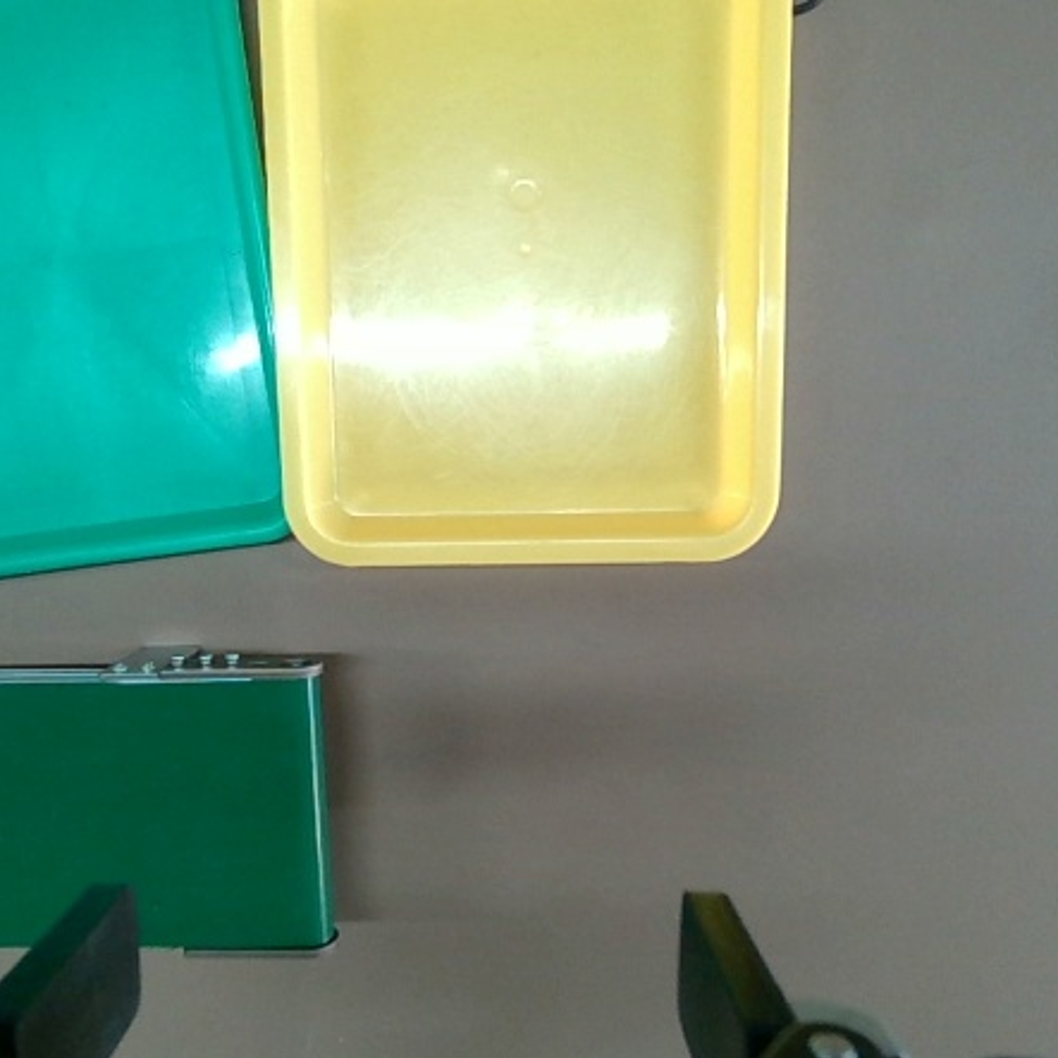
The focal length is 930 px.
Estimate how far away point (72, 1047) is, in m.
0.126
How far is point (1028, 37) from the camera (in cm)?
47.4
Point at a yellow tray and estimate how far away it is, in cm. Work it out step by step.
Location: (521, 287)
Edge pixels: (275, 284), (784, 284)
Apparent size = 784 - 275 = 509 px
Physical size: about 26.4 cm
Distance from the camera = focal length * physical size / apparent size = 930 * 26.4 / 509 = 48.2 cm
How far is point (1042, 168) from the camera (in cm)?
48.3
